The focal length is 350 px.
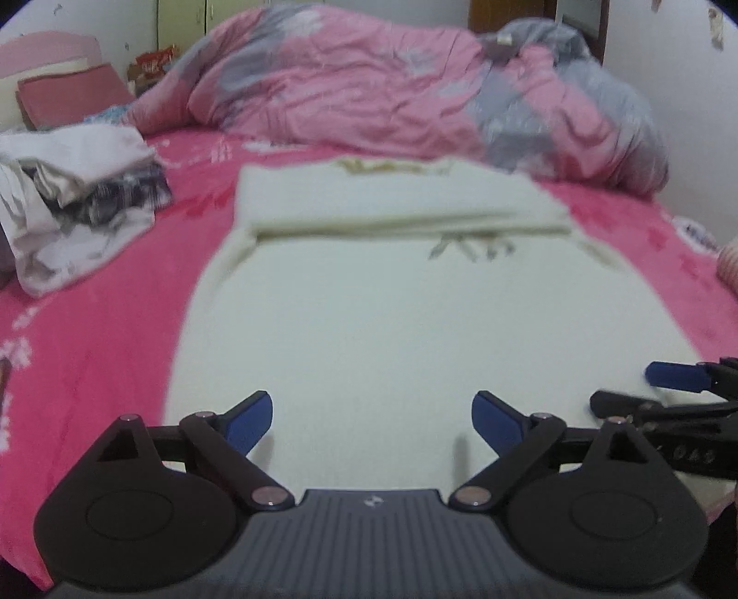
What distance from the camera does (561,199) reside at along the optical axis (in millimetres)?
505

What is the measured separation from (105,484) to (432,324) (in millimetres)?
217

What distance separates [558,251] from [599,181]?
1.456 ft

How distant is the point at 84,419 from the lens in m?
0.160

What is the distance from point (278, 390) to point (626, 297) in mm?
329

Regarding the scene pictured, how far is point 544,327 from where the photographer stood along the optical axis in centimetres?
24.3

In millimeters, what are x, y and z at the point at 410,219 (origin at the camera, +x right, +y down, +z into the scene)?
(40, -99, 339)

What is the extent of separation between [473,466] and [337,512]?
4.96 inches

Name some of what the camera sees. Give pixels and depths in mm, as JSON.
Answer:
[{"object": "pink bedsheet", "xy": [106, 332], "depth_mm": 219}, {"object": "cream sweater", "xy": [392, 322], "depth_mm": 239}, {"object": "rumpled quilt", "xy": [369, 87], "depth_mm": 616}]

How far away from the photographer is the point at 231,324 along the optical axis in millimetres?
226

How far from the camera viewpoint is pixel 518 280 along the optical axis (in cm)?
28.8

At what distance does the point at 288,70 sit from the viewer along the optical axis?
25.75 inches

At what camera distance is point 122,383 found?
186 millimetres

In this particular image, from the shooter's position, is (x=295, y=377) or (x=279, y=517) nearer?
(x=279, y=517)

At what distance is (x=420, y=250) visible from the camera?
0.319 metres

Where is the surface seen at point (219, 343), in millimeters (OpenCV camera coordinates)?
(-100, 18, 211)

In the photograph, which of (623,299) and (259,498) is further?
(623,299)

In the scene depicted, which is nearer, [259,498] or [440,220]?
[259,498]
